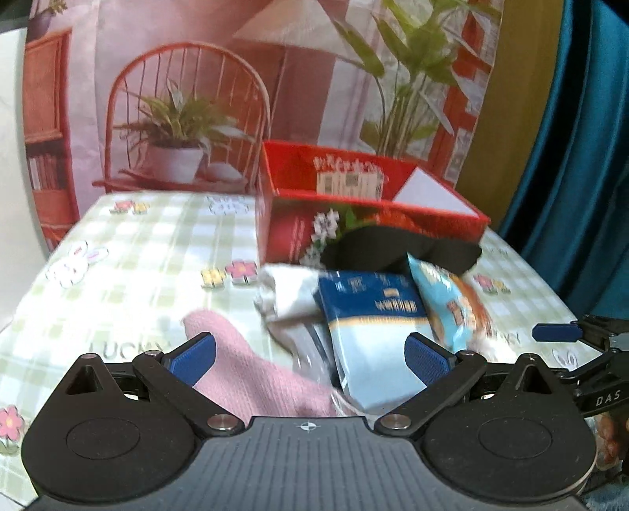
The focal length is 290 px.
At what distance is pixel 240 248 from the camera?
421 millimetres

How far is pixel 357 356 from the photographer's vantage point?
0.711ft

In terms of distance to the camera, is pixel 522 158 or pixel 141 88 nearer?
pixel 141 88

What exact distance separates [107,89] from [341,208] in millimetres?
651

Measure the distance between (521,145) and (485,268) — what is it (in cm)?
48.8

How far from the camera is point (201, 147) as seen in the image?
0.613 m

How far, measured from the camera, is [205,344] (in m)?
0.118

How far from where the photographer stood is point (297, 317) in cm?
29.6

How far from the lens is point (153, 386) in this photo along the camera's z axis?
0.069 meters

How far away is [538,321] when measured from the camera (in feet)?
1.304

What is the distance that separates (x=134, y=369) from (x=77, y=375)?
0.022m

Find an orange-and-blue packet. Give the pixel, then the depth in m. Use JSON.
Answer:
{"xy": [456, 303], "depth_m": 0.245}

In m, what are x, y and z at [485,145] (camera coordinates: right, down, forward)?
(0.492, -0.328, 0.657)

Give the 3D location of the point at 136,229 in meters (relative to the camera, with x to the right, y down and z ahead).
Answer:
(-0.282, -0.054, 0.410)

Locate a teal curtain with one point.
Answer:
(582, 157)

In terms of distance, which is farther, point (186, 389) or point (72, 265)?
point (72, 265)

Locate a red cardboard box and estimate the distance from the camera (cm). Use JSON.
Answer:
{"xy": [370, 204], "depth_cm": 31.5}

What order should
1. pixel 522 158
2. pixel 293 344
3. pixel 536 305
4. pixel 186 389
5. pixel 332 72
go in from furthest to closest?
pixel 522 158 → pixel 332 72 → pixel 536 305 → pixel 293 344 → pixel 186 389

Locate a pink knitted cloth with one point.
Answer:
[252, 374]

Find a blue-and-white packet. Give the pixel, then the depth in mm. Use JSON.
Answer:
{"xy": [374, 326], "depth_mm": 238}

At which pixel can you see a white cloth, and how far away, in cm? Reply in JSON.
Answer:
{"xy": [287, 295], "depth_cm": 28.0}

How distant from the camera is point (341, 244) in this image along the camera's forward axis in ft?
1.084

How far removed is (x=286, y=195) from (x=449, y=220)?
213 millimetres
